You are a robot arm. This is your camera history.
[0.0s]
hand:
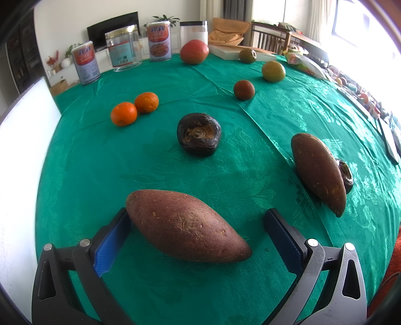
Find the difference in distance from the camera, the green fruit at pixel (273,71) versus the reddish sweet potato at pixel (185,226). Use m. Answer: 0.167
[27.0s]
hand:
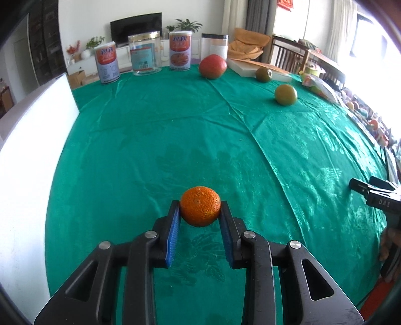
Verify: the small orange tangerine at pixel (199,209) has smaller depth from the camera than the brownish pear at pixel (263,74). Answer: Yes.
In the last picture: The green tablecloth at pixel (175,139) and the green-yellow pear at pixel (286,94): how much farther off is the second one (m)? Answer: 0.062
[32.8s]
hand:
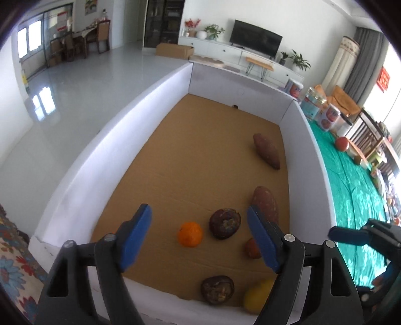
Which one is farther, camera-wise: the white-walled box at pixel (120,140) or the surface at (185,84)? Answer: surface at (185,84)
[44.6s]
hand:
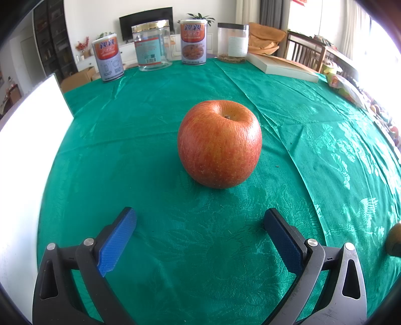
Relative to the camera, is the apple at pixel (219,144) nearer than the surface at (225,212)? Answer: Yes.
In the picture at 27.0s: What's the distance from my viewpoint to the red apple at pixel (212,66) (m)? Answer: 0.302
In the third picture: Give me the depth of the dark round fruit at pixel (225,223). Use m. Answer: 0.184
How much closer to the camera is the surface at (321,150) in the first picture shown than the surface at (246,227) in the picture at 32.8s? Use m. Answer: 0.105
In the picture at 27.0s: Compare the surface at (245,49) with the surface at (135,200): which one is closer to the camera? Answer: surface at (135,200)
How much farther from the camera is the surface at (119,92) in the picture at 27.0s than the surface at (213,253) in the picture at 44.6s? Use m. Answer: 0.199
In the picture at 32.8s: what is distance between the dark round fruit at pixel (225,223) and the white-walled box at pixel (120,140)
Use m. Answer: 0.177
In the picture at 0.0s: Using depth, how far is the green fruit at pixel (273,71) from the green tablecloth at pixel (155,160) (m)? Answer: 0.282
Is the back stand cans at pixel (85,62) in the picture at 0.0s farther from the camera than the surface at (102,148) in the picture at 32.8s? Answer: Yes.
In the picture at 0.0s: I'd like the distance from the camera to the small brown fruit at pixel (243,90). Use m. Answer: 0.194
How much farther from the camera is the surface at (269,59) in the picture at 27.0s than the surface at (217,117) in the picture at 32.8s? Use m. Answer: 1.432
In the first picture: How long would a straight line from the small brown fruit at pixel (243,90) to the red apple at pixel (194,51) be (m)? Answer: 0.180
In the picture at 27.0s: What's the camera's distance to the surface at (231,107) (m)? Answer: 0.257
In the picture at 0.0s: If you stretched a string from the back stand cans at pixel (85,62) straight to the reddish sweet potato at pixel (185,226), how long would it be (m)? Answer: 0.445
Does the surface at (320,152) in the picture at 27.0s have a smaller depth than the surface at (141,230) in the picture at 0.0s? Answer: No.
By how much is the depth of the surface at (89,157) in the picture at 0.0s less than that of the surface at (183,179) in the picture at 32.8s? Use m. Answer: 0.094
